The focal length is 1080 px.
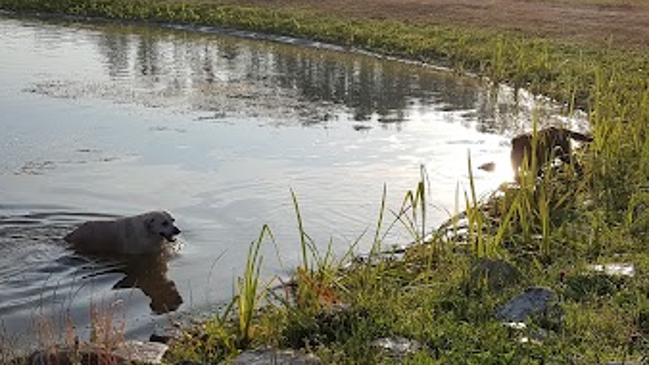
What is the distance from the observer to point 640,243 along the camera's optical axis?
9360mm

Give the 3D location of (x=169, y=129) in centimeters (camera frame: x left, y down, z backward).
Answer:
(231, -79, -1636)

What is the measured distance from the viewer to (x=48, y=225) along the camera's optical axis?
420 inches

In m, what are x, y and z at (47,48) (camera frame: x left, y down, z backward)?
(6.71, -3.23, -26.67)

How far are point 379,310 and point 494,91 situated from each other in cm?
1418

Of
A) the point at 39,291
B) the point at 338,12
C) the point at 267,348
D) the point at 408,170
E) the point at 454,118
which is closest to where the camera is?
the point at 267,348

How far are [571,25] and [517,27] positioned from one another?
1458 millimetres

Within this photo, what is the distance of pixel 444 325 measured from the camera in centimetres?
709

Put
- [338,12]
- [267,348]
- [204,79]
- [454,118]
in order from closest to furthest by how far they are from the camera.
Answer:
1. [267,348]
2. [454,118]
3. [204,79]
4. [338,12]

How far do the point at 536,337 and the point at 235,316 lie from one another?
237 centimetres

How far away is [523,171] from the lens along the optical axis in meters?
10.1

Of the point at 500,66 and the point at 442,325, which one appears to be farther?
the point at 500,66

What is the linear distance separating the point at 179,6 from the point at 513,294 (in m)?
28.6

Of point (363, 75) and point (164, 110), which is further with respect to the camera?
point (363, 75)

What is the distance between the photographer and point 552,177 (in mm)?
11488

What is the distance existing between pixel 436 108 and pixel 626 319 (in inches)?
474

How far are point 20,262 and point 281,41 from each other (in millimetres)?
20623

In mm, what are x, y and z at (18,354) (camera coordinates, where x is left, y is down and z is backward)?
(2006, 1128, -7200)

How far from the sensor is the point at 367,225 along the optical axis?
1096cm

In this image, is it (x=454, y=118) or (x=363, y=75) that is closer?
(x=454, y=118)

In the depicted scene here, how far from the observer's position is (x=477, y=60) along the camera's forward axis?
24227 millimetres

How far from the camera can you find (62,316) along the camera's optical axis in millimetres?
8146

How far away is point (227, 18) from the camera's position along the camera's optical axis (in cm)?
3285
